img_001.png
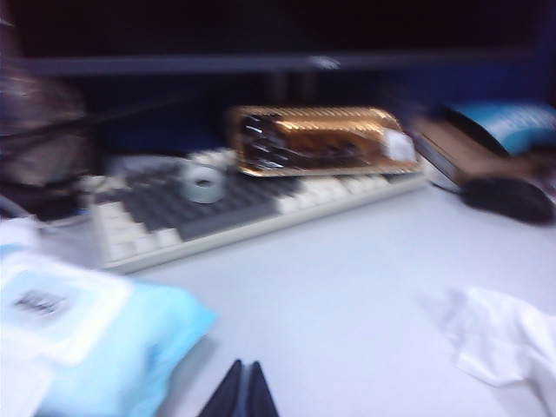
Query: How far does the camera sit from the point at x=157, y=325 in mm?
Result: 307
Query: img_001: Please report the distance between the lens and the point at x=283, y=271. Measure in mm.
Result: 428
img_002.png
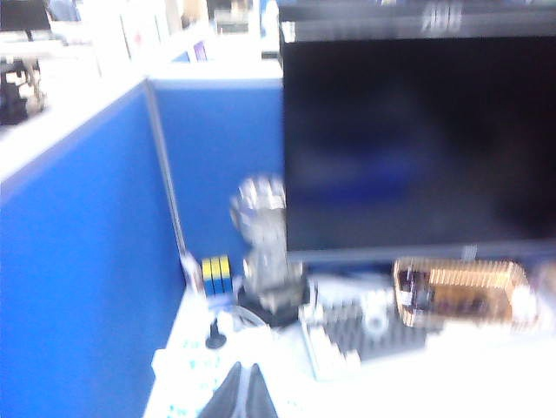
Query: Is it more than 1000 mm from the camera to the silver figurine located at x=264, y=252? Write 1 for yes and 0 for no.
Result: 0
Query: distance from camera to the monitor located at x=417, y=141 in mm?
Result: 564
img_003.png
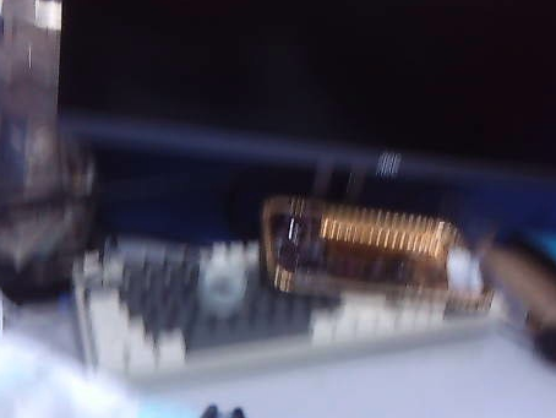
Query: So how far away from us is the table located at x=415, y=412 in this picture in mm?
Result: 497
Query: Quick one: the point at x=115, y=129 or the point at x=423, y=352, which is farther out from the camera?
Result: point at x=423, y=352
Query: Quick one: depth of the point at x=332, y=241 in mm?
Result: 619
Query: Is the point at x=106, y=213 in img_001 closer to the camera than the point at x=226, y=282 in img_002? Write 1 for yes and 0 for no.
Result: 1
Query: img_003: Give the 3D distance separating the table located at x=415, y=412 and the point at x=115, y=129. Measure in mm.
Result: 361
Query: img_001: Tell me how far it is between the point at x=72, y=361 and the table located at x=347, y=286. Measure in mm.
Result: 257
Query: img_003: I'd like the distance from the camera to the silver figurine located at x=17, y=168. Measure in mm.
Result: 508
